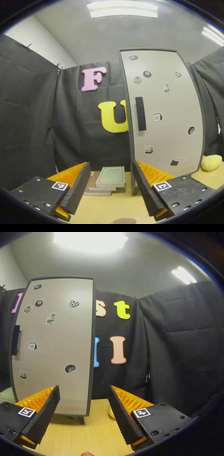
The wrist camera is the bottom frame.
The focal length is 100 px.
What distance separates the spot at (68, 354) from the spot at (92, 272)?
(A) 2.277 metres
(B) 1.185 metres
(A)
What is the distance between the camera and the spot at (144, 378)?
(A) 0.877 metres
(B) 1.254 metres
(A)
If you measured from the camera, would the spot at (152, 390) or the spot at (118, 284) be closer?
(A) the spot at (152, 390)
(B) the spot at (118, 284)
(A)
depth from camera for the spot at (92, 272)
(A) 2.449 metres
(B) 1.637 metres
(B)
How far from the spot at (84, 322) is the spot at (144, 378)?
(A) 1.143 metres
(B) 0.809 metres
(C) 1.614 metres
(B)
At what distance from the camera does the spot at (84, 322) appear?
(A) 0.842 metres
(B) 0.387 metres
(B)
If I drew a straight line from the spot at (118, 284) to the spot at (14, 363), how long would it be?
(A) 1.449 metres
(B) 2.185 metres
(B)
